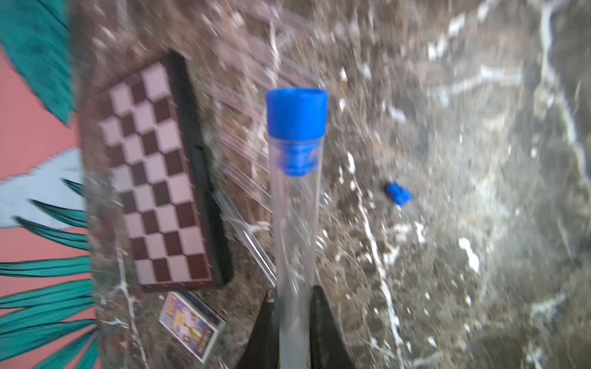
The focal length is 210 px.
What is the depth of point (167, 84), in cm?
25.3
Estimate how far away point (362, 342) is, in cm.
23.3
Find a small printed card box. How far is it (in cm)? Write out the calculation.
Position in the image: (191, 326)
Edges: (166, 298), (214, 343)
Span in the image = sqrt((214 - 166)^2 + (343 - 298)^2) = 66 px
Actual span ≈ 9.1 cm
Distance from the camera = focal length * actual span / span in the image = 210 * 9.1 / 66 = 29.0 cm
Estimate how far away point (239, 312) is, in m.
0.283
